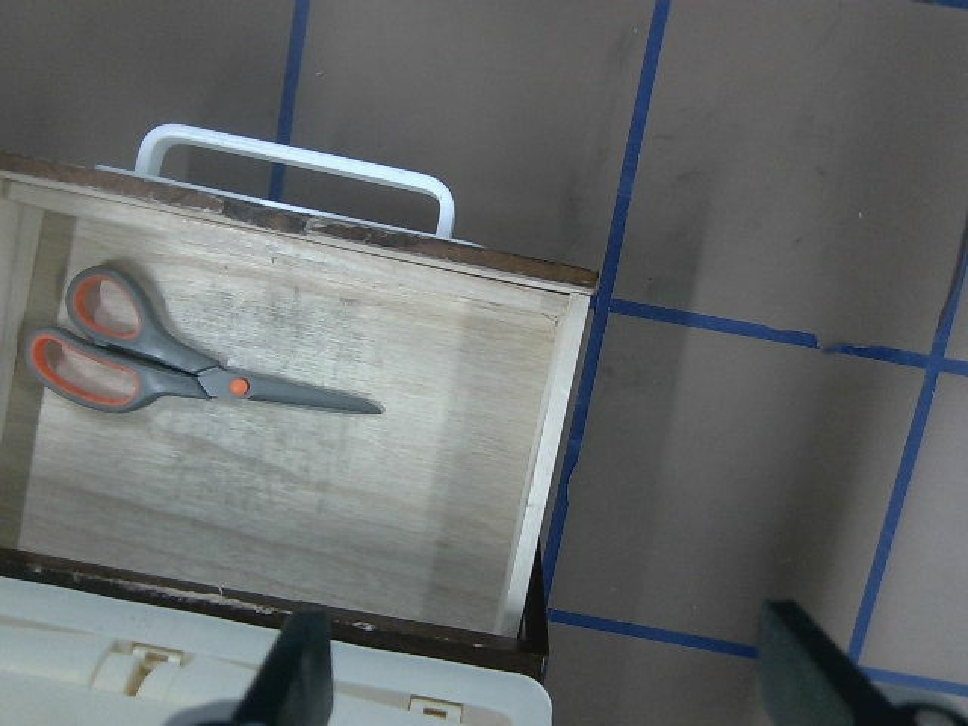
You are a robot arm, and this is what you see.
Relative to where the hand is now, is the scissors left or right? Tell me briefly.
Left.

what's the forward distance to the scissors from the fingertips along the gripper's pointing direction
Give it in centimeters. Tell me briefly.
Around 23.4 centimeters to go.

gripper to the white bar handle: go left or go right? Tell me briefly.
Left, that's it.

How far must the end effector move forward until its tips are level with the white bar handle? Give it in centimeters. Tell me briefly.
Approximately 21.2 centimeters.

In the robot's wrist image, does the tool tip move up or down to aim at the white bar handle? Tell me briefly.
Direction: up.

